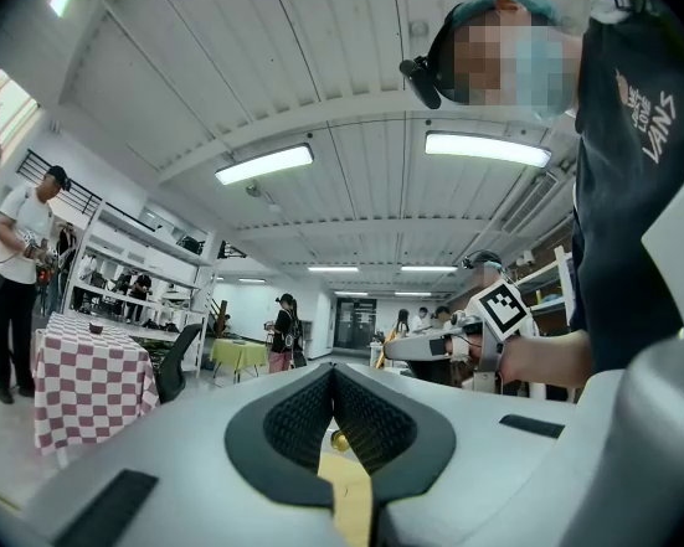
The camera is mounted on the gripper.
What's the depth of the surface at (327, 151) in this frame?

75.5 inches

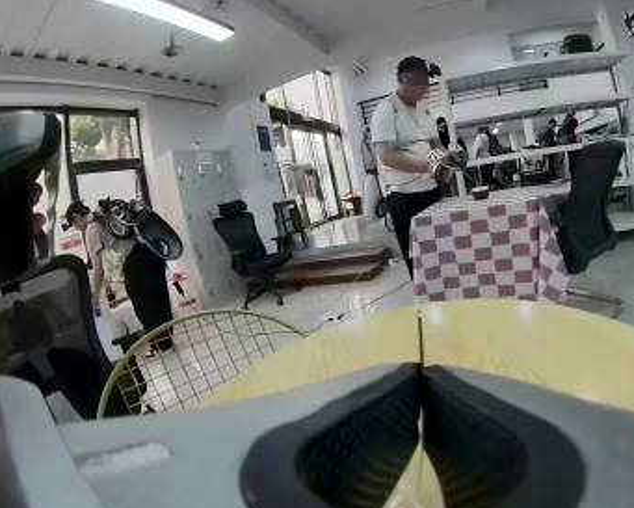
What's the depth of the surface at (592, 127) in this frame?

60.7 inches

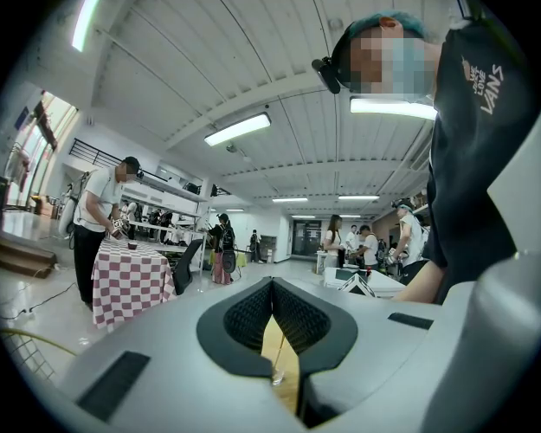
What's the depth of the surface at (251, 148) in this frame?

104.4 inches

